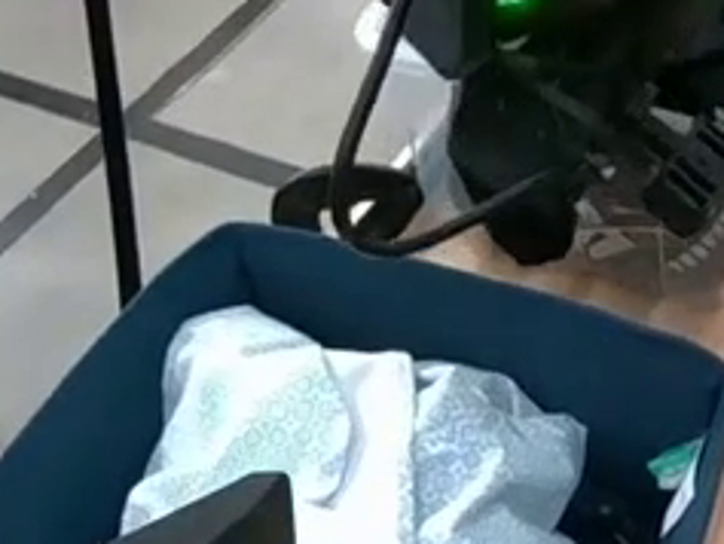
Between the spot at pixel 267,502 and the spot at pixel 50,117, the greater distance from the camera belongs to the spot at pixel 50,117.
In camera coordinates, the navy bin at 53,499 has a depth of 47 centimeters.
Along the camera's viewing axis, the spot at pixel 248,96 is 234 centimeters out.
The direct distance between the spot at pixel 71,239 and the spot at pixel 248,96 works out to 51 centimeters.
